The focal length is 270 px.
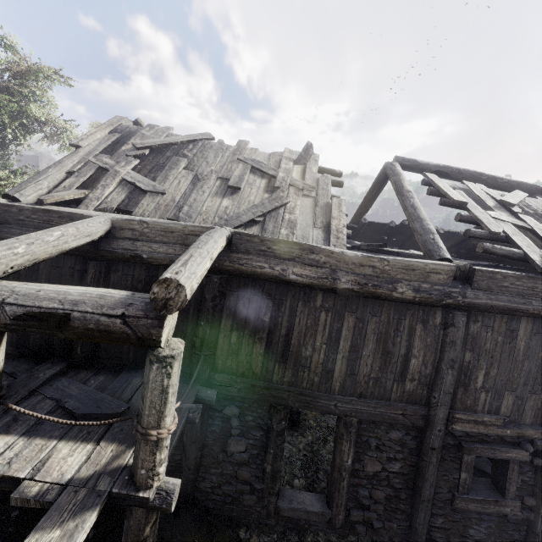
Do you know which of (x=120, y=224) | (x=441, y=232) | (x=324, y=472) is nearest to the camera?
(x=120, y=224)

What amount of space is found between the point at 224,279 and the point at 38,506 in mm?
3745

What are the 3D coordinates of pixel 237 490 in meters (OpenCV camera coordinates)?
(-0.71, 4.65, 5.73)

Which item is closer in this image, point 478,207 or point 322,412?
point 322,412

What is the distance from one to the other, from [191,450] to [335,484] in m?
3.13

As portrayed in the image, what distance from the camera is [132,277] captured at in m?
5.30

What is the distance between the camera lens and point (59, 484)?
3250mm

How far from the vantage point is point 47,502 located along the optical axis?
10.1 feet

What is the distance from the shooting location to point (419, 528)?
5.68 meters

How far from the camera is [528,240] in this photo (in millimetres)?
5902

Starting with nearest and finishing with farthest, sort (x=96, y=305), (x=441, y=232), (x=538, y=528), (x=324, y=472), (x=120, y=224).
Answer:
1. (x=96, y=305)
2. (x=120, y=224)
3. (x=538, y=528)
4. (x=324, y=472)
5. (x=441, y=232)

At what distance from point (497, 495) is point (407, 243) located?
31.9ft

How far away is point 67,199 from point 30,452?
4845 mm

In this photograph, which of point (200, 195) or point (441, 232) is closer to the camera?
point (200, 195)

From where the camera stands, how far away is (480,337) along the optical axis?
17.5 ft

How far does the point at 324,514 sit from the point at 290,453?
2.68 m

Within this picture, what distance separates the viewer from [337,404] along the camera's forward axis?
5.48 meters

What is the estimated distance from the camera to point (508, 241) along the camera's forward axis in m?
6.18

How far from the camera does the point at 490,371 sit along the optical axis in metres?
5.37

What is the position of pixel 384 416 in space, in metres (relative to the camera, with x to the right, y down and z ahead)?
(2.30, 2.93, 5.47)

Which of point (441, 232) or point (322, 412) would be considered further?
point (441, 232)

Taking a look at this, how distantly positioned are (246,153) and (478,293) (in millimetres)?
7087

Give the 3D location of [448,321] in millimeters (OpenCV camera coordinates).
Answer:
(3455, 981, 5277)
